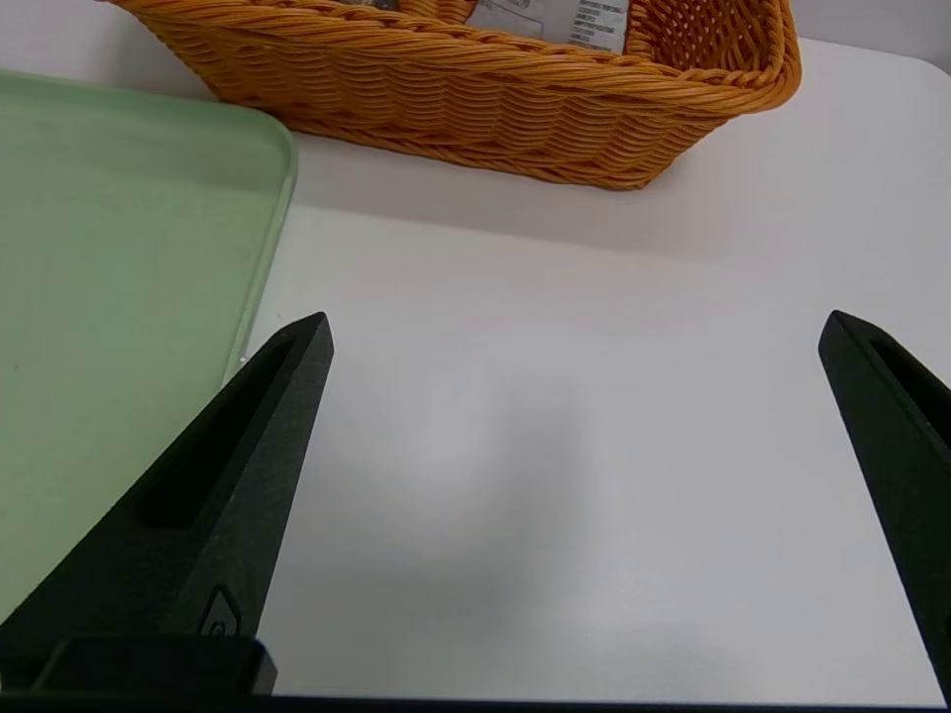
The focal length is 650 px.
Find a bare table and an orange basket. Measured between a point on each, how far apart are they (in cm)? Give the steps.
Bare table: at (573, 397), depth ≈ 26.8 cm
Orange basket: at (473, 89), depth ≈ 26.9 cm
Offset across the image ≈ 13.5 cm
Depth offset = 26.9 - 26.8 = 0.1 cm
Straight-line distance = sqrt(offset across the image^2 + depth offset^2) = sqrt(13.5^2 + 0.1^2) = 13.5 cm
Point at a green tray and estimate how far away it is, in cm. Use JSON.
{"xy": [29, 298], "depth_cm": 25.2}
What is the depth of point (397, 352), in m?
0.267
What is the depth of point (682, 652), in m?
0.219
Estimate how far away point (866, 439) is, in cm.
10.9
